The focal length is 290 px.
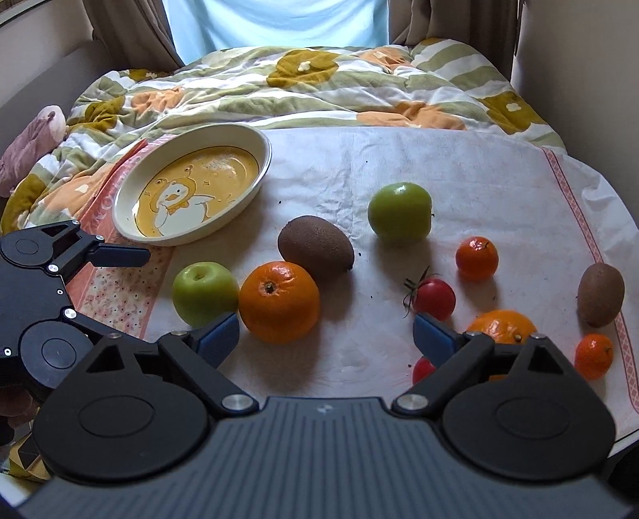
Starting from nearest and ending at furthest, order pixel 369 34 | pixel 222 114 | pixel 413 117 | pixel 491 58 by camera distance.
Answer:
pixel 413 117, pixel 222 114, pixel 491 58, pixel 369 34

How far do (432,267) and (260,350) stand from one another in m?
0.16

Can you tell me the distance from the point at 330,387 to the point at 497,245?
0.20 m

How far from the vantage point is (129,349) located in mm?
73

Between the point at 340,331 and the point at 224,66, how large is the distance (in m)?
1.23

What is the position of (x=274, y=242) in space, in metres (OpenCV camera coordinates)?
(-0.045, -0.003, 0.272)

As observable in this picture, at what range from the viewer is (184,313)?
20.1cm

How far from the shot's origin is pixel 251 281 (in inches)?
7.97

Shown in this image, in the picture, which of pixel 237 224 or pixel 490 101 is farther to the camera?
pixel 490 101

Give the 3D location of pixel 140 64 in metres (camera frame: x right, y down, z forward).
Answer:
(-0.996, -0.994, 1.175)

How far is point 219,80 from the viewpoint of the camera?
95.1 cm

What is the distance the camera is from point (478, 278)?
220 mm

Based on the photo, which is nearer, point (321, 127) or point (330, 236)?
point (330, 236)

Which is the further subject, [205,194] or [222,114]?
[222,114]

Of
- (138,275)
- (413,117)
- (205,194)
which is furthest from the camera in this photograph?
(413,117)

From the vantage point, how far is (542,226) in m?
0.26

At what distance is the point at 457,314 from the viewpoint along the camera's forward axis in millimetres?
215

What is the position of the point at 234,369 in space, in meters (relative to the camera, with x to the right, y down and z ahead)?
(-0.066, 0.092, 0.202)

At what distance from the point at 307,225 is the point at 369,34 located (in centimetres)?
146.5

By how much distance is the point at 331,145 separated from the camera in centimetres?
35.7

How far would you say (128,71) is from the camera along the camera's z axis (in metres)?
1.07

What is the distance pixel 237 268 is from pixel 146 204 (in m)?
0.17

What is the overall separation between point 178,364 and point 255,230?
0.22 m
